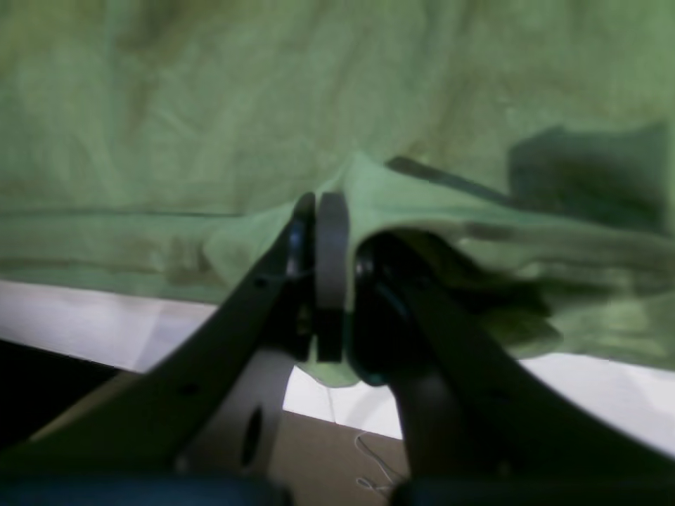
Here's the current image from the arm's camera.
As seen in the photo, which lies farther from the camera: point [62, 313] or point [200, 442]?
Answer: point [62, 313]
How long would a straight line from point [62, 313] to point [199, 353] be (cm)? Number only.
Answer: 35.1
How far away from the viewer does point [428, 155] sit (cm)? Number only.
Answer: 14.1
